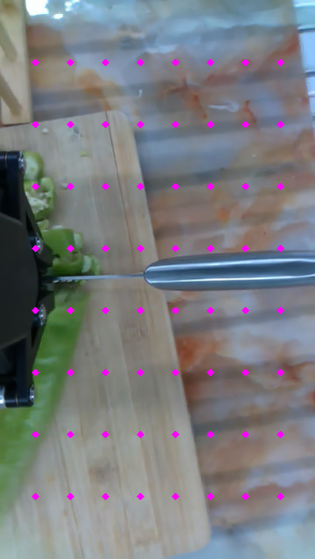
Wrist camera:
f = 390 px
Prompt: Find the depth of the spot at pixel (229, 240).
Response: approximately 12.8 inches

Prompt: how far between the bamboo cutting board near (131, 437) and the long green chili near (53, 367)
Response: approximately 3.1 inches

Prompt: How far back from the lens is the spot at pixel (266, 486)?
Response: approximately 12.3 inches

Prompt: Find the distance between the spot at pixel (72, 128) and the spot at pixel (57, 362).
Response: approximately 7.0 inches

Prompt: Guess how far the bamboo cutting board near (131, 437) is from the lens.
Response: approximately 11.6 inches

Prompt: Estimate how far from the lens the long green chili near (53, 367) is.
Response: approximately 11.4 inches

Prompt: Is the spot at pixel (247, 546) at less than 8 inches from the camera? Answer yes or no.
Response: no

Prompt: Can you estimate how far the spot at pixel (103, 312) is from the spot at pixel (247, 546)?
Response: approximately 8.5 inches

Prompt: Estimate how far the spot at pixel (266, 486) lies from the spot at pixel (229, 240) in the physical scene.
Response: approximately 7.8 inches

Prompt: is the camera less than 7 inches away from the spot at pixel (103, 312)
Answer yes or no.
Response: no

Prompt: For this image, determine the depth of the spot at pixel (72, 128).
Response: approximately 12.1 inches

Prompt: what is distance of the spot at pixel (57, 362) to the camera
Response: approximately 11.4 inches

